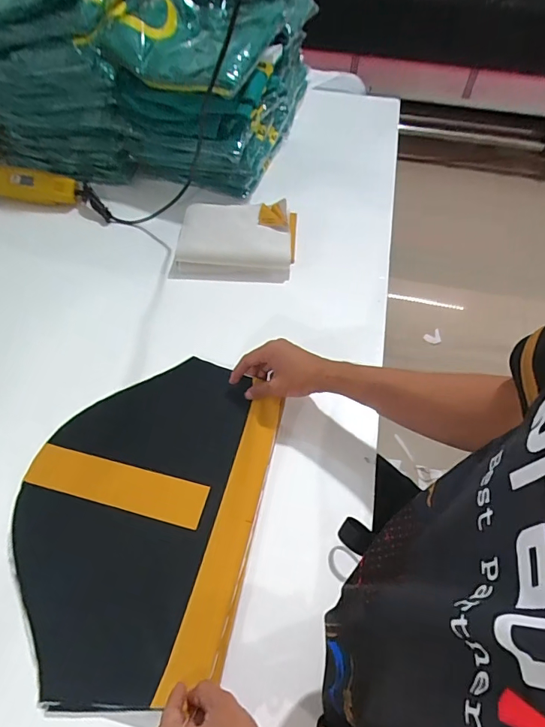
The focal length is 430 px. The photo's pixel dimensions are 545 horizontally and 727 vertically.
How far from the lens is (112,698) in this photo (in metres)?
0.424

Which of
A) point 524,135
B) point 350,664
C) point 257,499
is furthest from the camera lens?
point 524,135

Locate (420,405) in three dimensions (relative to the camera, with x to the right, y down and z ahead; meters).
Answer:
(0.168, 0.047, 0.491)

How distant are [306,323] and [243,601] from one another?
0.444 meters

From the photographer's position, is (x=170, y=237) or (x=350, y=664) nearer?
(x=350, y=664)

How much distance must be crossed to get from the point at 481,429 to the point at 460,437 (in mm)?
24

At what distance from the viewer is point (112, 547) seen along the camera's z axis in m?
0.514

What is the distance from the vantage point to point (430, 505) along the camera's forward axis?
0.352 meters

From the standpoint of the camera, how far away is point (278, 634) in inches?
18.39

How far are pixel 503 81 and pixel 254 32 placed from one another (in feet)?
6.240

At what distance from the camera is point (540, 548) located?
20.5 centimetres

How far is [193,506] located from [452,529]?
33.8 cm

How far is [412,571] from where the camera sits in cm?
30.6

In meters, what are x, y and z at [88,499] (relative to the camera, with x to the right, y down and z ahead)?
(-0.230, 0.169, 0.541)

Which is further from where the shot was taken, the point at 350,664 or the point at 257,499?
the point at 257,499

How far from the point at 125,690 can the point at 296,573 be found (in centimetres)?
20.5

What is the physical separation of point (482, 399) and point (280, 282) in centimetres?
43.3

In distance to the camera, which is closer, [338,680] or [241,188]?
[338,680]

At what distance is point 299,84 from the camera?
3.862 feet

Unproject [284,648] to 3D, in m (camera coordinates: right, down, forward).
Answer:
(0.013, 0.304, 0.461)

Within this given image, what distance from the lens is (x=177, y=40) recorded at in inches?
33.09

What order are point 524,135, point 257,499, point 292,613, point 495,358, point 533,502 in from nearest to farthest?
1. point 533,502
2. point 292,613
3. point 257,499
4. point 495,358
5. point 524,135

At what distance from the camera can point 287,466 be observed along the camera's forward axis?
1.851 ft
